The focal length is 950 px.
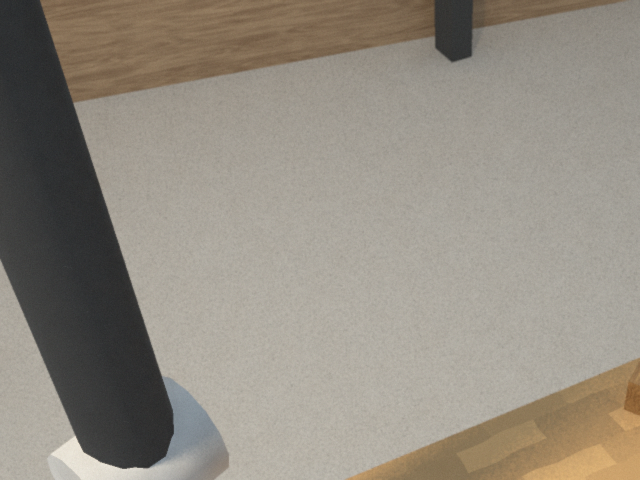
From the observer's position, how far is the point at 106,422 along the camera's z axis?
16.72 inches

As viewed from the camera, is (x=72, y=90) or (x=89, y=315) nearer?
(x=89, y=315)

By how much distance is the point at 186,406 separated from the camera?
468 mm

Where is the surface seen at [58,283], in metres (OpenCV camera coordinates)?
(-0.104, 0.017, 0.376)

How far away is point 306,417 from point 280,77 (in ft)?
4.336

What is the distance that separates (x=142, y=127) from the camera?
271.4 centimetres

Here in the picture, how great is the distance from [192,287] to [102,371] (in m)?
1.771

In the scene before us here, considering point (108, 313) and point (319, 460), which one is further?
point (319, 460)

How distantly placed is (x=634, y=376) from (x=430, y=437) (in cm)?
114.1

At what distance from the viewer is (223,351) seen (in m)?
2.003

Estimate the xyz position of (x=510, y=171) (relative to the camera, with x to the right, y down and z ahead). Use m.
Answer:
(0.483, -0.174, 2.402)

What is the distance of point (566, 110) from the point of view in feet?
8.509

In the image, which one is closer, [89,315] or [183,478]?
[89,315]

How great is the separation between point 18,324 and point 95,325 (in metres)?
1.831

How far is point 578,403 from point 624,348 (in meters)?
1.288

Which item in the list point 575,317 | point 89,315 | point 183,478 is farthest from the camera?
point 575,317

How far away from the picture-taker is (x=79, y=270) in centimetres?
37.6

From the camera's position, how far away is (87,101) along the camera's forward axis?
285.3 cm

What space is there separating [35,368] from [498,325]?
98.5 centimetres

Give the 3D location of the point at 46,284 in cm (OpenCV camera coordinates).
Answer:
(-10.8, 1.8, 37.5)

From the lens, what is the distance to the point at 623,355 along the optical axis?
6.230ft

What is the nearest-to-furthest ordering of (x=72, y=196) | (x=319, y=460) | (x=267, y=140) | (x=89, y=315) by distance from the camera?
(x=72, y=196) < (x=89, y=315) < (x=319, y=460) < (x=267, y=140)

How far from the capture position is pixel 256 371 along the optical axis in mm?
1951
